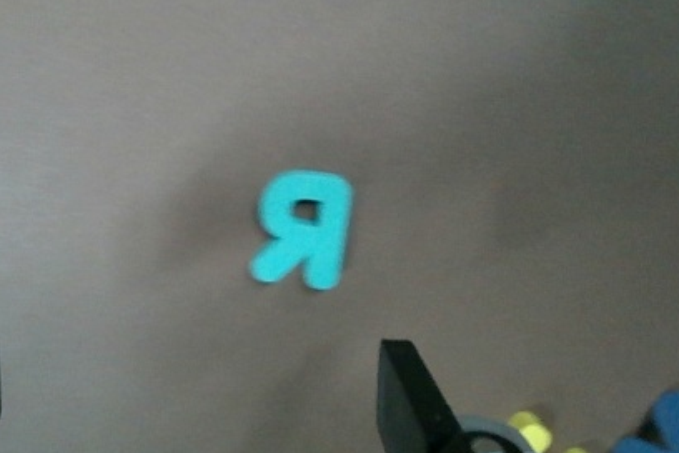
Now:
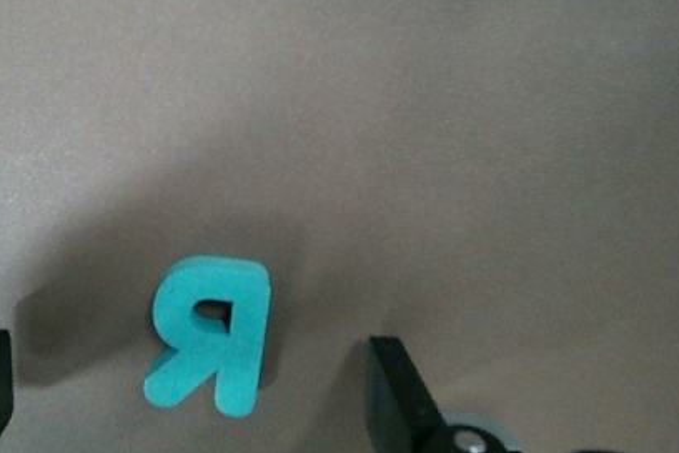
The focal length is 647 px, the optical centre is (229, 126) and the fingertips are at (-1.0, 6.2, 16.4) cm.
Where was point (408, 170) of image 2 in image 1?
[454, 104]
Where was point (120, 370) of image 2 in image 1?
[232, 253]
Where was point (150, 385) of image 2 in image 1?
[254, 265]
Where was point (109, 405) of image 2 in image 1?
[223, 281]
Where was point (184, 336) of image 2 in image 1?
[283, 227]
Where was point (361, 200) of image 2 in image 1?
[419, 128]
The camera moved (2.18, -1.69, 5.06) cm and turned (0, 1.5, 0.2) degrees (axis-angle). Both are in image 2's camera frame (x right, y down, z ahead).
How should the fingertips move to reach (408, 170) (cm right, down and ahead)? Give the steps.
Same point in image 1: (454, 104)
Lens distortion: small
With the camera's turn undone = (454, 104) rotated by (0, -1.5, -0.2) degrees = (435, 103)
Shift in y = 103 − 170 = -67 px
Pixels from centre = 103 − 126 = -23 px
Depth = (focal length × move down − pixels from centre × move ahead) / shift = (647 × (-1.69) − (-23) × 5.06) / (-67) = (-1093.43 − (-116.38)) / (-67) = -977.05 / (-67) = 14.6 cm
Right of the camera = (x − centre x) × depth / focal length = (408 − 229) × 14.6 / 647 = 4.0 cm
Down from the camera = (y − centre y) × depth / focal length = (170 − 126) × 14.6 / 647 = 1.0 cm
Offset = (right, down, depth) − fingertips = (4.0, 1.0, 14.6) − (-1.0, 6.2, 16.4) = (5.0, -5.2, -1.8) cm
Is that point where the fingertips would close? no
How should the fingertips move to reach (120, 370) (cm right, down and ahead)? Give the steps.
Same point in image 1: (232, 253)
Lens distortion: small
With the camera's turn undone = (232, 253) rotated by (0, -1.5, -0.2) degrees = (216, 253)
Shift in y = 253 − 370 = -117 px
Pixels from centre = 253 − 126 = 127 px
Depth = (focal length × move down − pixels from centre × move ahead) / shift = (647 × (-1.69) − 127 × 5.06) / (-117) = (-1093.43 − 642.62) / (-117) = -1736.05 / (-117) = 14.8 cm
Right of the camera = (x − centre x) × depth / focal length = (120 − 229) × 14.8 / 647 = -2.5 cm
Down from the camera = (y − centre y) × depth / focal length = (370 − 126) × 14.8 / 647 = 5.6 cm
Offset = (right, down, depth) − fingertips = (-2.5, 5.6, 14.8) − (-1.0, 6.2, 16.4) = (-1.5, -0.6, -1.6) cm
Is that point where the fingertips would close? yes
